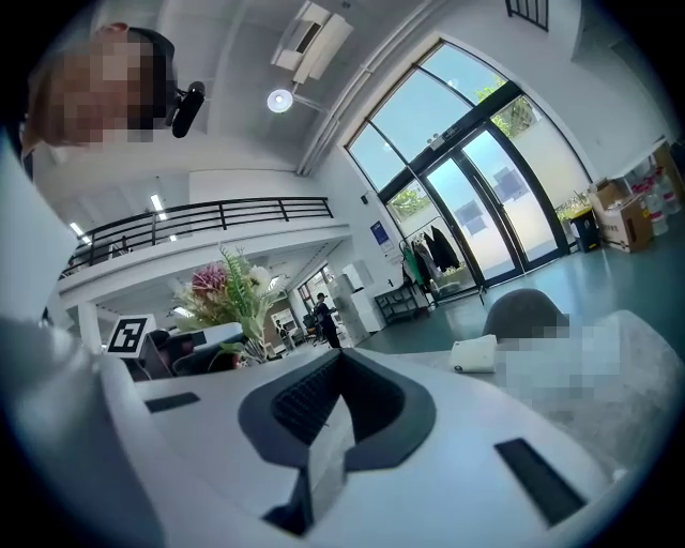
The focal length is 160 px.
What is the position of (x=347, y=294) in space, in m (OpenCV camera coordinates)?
(0.140, 0.676, 4.218)

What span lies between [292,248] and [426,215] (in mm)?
2834

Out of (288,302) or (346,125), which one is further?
(288,302)

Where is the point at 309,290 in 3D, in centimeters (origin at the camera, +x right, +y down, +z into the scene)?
(-130.4, 86.6, 643.9)

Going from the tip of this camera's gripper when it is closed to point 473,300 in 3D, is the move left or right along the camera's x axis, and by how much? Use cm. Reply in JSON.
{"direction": "right", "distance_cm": 229.0}

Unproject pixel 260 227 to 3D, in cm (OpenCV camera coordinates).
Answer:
(-152.5, -78.5, 279.6)

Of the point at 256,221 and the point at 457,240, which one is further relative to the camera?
the point at 256,221

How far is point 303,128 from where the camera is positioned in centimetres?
391.3

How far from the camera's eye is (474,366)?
0.353 meters

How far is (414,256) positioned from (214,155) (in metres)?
5.264

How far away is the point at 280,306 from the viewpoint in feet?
19.469

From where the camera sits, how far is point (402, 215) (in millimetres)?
3340

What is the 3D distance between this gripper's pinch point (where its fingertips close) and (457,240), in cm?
321.3

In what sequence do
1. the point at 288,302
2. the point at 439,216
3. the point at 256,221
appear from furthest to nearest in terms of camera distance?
the point at 288,302, the point at 256,221, the point at 439,216

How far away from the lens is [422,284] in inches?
109.73

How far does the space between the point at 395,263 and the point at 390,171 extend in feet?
6.871

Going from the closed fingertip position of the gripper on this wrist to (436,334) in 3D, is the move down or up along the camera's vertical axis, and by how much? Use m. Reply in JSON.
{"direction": "down", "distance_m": 0.899}

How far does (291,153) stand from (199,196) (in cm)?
307.0

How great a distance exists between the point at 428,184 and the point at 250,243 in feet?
11.617

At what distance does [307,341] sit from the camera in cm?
570.4

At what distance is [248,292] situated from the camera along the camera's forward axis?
0.250 m

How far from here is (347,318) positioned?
4.447 meters

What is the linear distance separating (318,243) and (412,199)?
2.278m

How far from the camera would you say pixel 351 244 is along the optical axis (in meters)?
4.230

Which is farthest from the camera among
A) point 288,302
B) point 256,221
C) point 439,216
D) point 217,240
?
point 288,302

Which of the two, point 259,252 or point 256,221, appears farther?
point 256,221

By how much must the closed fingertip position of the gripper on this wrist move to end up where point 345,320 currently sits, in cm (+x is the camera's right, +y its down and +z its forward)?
(9.8, 143.1, 443.3)
